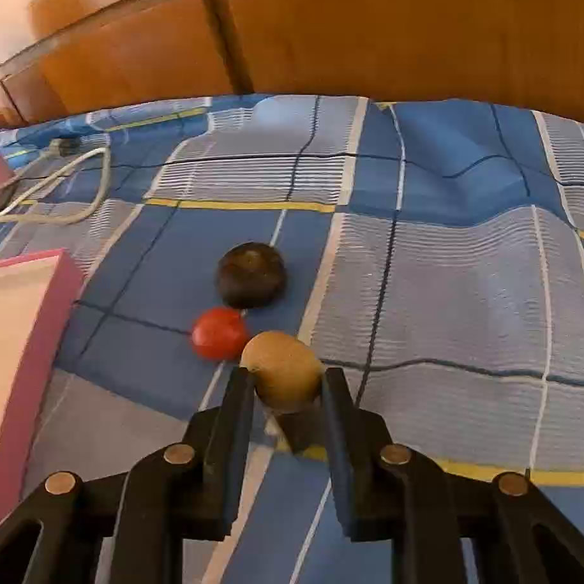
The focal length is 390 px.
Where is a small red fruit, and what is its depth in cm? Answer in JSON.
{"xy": [219, 334], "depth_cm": 20.0}
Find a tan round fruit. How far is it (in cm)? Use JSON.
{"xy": [283, 367], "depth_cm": 12.1}
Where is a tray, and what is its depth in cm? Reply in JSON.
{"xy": [36, 340], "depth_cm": 21.6}
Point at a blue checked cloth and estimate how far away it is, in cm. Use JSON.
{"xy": [550, 308], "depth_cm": 17.3}
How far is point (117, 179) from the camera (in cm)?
35.6
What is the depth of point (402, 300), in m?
0.209
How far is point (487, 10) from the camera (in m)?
0.249
